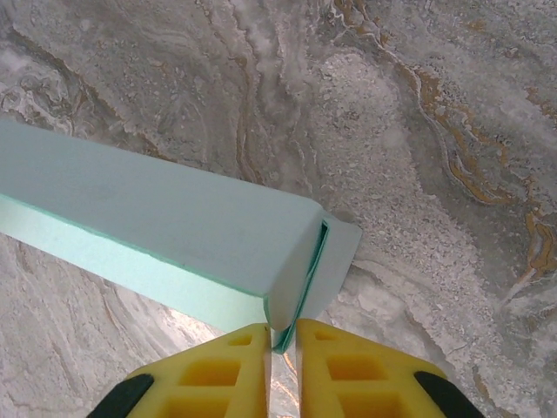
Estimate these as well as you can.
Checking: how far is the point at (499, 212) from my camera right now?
17 centimeters.
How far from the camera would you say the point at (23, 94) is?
29 centimeters.
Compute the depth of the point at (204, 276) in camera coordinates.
9 centimeters.
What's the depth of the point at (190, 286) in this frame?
10 centimeters.
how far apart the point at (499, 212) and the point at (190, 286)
16 centimeters.
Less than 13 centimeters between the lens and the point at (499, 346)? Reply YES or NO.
NO.
